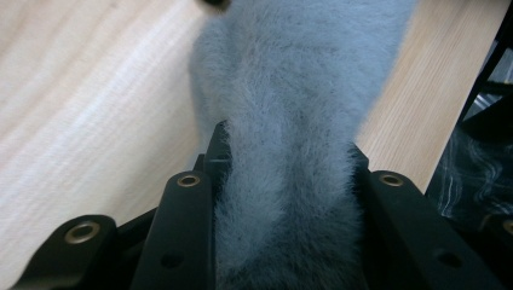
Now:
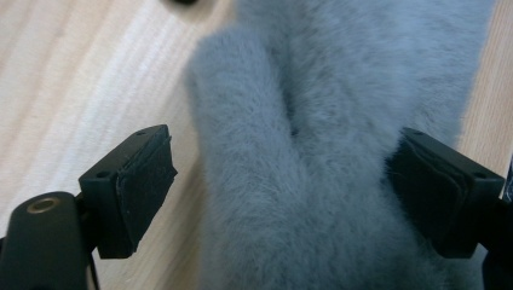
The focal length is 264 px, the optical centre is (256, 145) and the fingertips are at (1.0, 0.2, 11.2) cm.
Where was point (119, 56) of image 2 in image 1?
[155, 31]
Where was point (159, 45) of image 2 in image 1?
[186, 29]
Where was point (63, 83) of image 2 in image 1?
[108, 41]
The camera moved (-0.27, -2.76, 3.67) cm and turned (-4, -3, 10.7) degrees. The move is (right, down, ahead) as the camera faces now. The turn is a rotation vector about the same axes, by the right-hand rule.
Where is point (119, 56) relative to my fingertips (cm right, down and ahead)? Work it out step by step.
Same point in image 1: (155, 31)
Lens distortion: small
Corrected for the turn = (155, 31) rotated by (4, 3, -10.7) degrees = (147, 31)
Shift in x = 147 - 119 = 28 px
Pixels from centre = 147 - 256 = -109 px
Depth = (focal length * move right - pixels from centre * move ahead) / shift = (264 * (-0.27) - (-109) * 3.67) / 28 = (-71.28 - (-400.03)) / 28 = 328.75 / 28 = 11.7 cm
Right of the camera = (x - centre x) * depth / focal length = (119 - 256) * 11.7 / 264 = -6.1 cm
Down from the camera = (y - centre y) * depth / focal length = (56 - 145) * 11.7 / 264 = -3.9 cm
From the fingertips = (right, down, depth) - fingertips = (-6.1, -3.9, 11.7) - (1.0, 0.2, 11.2) = (-7.1, -4.1, 0.5) cm
Between the fingers? no
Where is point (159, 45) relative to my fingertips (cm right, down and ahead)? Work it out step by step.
Same point in image 1: (186, 29)
Lens distortion: small
Corrected for the turn = (186, 29) rotated by (4, 3, -10.7) degrees = (176, 23)
Shift in y = 23 - 45 = -22 px
Pixels from centre = 23 - 145 = -122 px
Depth = (focal length * move down - pixels from centre * move ahead) / shift = (264 * (-2.76) - (-122) * 3.67) / (-22) = (-728.64 - (-447.74)) / (-22) = -280.9 / (-22) = 12.8 cm
Right of the camera = (x - centre x) * depth / focal length = (159 - 256) * 12.8 / 264 = -4.7 cm
Down from the camera = (y - centre y) * depth / focal length = (45 - 145) * 12.8 / 264 = -4.8 cm
From the fingertips = (right, down, depth) - fingertips = (-4.7, -4.8, 12.8) - (1.0, 0.2, 11.2) = (-5.7, -5.0, 1.6) cm
Between the fingers? no
